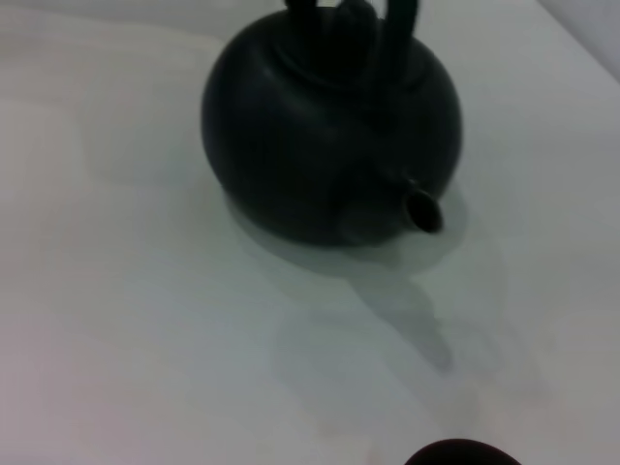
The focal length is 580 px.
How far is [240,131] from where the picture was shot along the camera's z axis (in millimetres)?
261

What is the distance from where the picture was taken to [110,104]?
0.350 m

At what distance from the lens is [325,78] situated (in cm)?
24.8

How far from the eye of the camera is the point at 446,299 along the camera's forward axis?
291 millimetres

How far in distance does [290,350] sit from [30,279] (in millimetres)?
119

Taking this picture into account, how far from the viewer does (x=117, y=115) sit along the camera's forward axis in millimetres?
345

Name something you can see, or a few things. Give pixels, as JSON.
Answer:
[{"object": "teacup", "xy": [463, 453]}]

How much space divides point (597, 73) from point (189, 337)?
38.3 cm

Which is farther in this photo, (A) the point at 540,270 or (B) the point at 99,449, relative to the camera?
(A) the point at 540,270

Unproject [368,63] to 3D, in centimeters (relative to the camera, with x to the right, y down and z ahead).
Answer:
(2.2, -7.2, 24.9)

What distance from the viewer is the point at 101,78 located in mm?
365

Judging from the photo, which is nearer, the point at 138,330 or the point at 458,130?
the point at 138,330

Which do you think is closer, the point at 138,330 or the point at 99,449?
the point at 99,449

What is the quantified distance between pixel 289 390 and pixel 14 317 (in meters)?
0.120

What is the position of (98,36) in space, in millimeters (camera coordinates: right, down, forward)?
(-146, -132, 395)

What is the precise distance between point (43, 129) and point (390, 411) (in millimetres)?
239

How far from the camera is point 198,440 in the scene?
0.226 metres

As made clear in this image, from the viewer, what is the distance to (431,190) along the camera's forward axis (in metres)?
0.268
